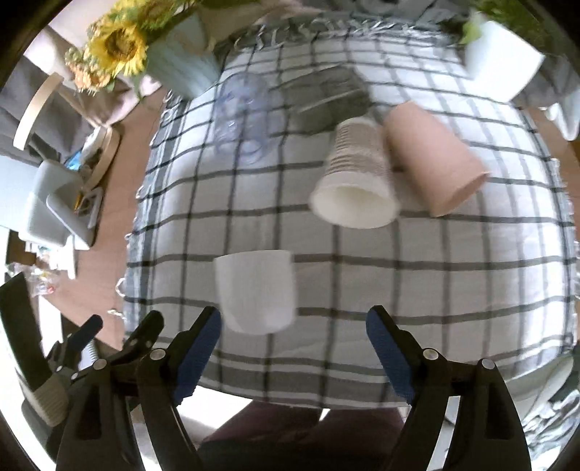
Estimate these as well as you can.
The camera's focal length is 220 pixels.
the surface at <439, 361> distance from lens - 6 cm
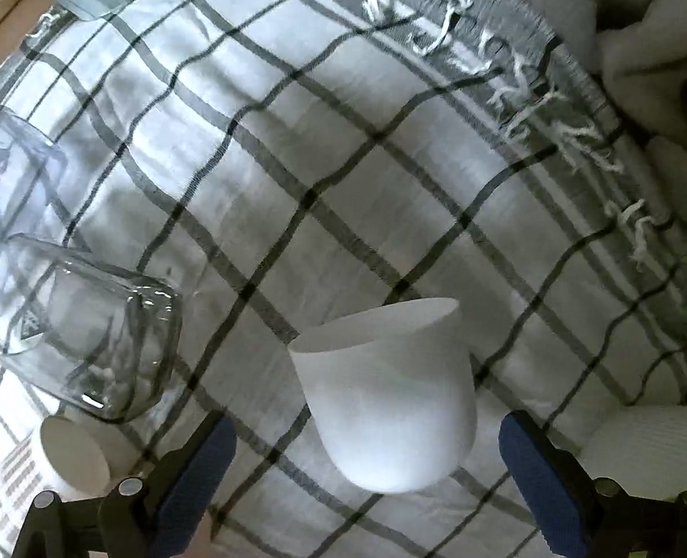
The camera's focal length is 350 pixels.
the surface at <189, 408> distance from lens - 16 cm
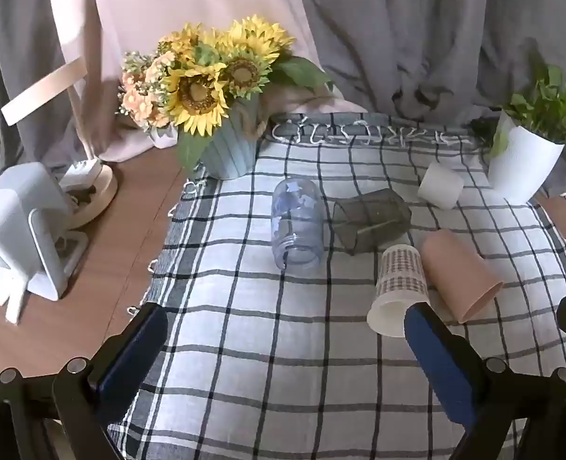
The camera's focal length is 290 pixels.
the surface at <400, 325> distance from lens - 29 cm
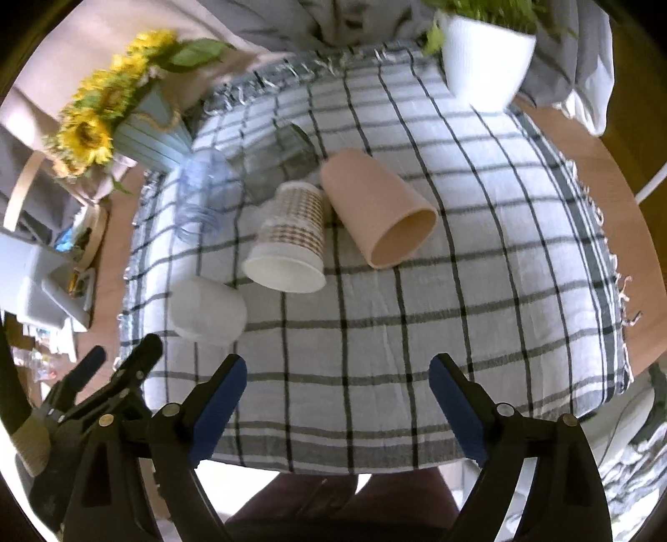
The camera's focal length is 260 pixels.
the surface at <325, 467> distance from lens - 20 cm
